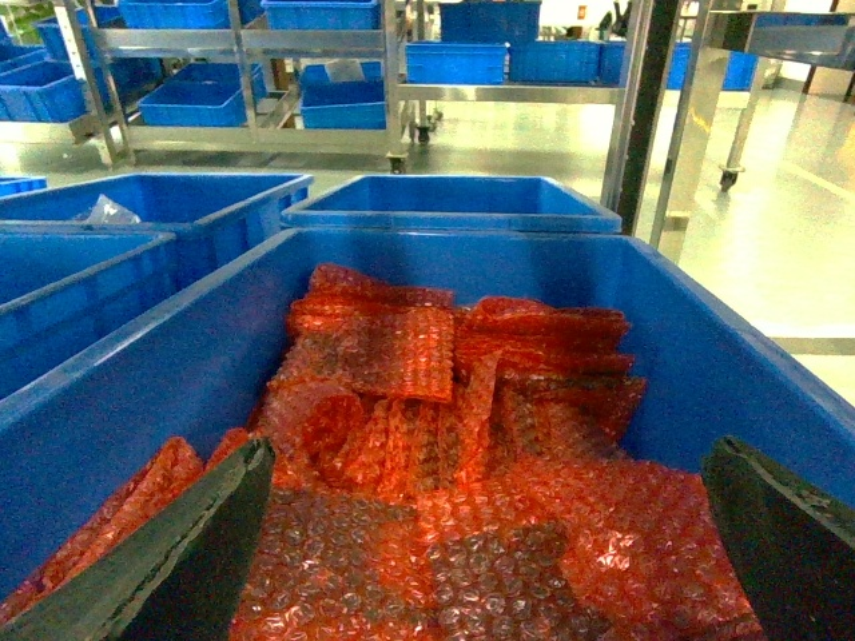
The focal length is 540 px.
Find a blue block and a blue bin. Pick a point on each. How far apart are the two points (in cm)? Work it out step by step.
Blue block: pixel (72, 286), depth ≈ 38.8 cm
Blue bin: pixel (509, 203), depth ≈ 97.8 cm
Offset in the image plane ≈ 44.7 cm
Depth offset = 97.8 - 38.8 = 59.0 cm
Total distance = √(offset in the image plane² + depth offset²) = √(44.7² + 59.0²) = 74.0 cm
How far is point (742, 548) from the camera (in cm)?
9.0
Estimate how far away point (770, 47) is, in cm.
65.5
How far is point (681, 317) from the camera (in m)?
0.373
